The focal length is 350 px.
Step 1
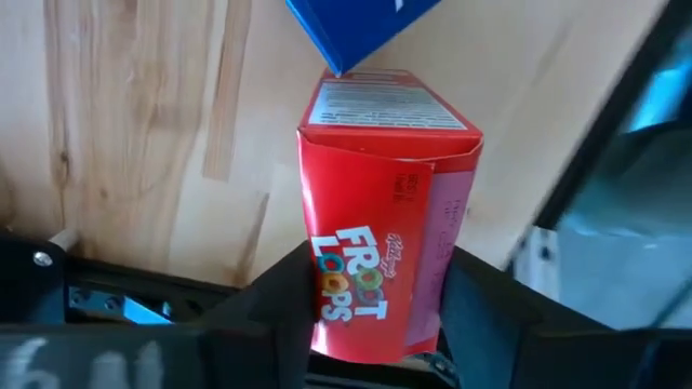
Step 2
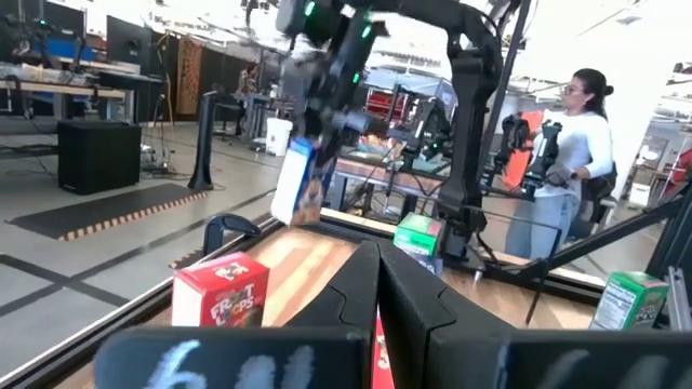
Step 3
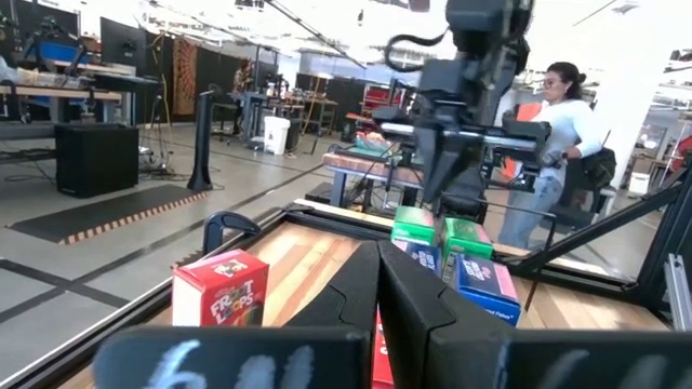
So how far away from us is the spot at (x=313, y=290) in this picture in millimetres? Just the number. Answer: 532
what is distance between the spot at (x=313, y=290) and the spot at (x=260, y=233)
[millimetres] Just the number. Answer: 186
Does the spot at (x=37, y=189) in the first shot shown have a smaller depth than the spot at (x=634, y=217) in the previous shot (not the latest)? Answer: Yes
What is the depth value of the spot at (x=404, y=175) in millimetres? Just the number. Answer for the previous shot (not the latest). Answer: 1811
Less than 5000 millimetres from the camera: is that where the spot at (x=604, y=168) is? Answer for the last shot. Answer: Yes
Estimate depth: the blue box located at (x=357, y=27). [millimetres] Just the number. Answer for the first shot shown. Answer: 94
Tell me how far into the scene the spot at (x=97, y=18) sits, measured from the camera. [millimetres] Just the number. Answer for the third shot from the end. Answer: 182
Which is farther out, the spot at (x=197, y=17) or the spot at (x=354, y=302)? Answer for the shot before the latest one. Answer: spot at (x=197, y=17)
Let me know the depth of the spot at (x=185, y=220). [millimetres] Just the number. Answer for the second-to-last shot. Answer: 2854
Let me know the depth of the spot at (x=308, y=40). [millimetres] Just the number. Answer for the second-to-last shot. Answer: 453
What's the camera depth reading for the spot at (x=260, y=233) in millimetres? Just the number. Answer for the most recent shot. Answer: 662
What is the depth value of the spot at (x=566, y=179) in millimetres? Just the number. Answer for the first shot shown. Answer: 243
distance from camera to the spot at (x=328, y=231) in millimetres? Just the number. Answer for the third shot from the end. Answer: 81
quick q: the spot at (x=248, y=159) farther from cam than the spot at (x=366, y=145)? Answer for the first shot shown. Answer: Yes
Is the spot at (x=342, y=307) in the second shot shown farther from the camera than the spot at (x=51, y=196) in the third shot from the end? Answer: No
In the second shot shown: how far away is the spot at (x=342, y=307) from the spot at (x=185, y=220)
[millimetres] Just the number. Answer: 3096
